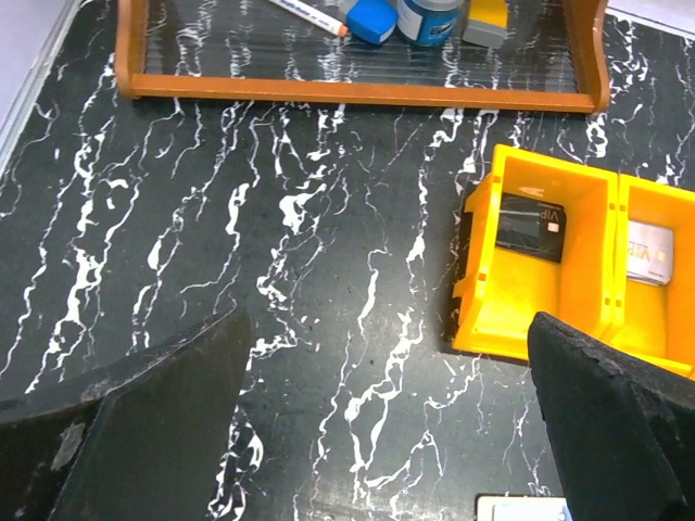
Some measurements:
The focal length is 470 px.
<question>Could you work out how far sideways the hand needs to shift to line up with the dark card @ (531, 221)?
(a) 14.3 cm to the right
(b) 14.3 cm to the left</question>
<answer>(a)</answer>
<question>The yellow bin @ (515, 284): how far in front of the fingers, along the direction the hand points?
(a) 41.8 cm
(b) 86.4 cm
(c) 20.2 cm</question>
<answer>(c)</answer>
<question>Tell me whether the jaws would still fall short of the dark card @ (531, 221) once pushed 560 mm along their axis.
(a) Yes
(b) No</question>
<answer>(b)</answer>
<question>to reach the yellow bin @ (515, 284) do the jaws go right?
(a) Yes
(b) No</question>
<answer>(a)</answer>
